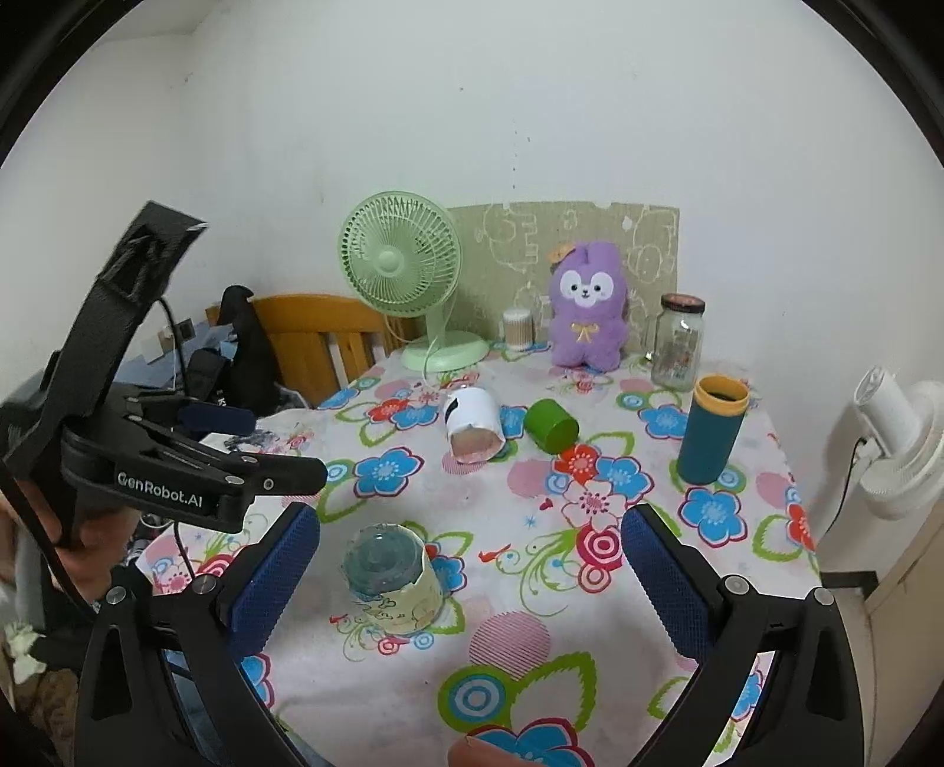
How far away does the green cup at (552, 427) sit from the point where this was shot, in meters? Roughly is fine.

approx. 0.39m

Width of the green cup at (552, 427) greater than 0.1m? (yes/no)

no

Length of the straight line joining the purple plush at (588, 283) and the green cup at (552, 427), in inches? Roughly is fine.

approx. 12in

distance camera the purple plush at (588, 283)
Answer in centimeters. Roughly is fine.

approx. 56cm

